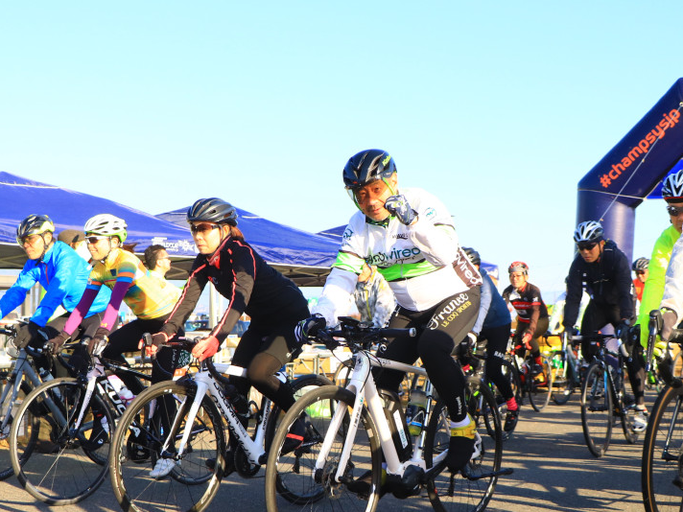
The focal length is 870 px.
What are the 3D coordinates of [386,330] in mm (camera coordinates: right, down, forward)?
(240, 401, 4634)

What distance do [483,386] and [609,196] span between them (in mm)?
8809

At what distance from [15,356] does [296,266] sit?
7817 millimetres

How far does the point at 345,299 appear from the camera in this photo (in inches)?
202

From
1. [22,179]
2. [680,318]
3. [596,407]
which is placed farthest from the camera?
[22,179]

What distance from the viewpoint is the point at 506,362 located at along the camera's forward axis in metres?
8.73

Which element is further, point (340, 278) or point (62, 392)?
point (62, 392)

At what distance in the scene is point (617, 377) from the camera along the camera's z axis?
327 inches

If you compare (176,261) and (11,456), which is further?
(176,261)

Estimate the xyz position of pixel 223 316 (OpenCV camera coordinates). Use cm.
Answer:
(-73, 38, 541)

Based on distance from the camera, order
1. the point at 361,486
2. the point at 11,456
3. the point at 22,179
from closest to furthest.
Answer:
the point at 361,486 < the point at 11,456 < the point at 22,179

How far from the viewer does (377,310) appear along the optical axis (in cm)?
1304

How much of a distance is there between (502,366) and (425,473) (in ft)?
14.7

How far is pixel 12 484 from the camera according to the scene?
668 centimetres

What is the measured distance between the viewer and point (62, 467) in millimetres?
7113

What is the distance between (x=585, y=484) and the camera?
646 centimetres

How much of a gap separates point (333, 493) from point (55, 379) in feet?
9.41

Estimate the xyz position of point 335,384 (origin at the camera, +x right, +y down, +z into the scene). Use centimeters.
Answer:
(-3, 68, 458)

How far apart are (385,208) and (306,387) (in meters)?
1.61

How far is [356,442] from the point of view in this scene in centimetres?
446

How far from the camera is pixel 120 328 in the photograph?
709 centimetres

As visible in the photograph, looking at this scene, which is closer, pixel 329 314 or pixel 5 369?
pixel 329 314

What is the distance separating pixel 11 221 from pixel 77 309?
421 centimetres
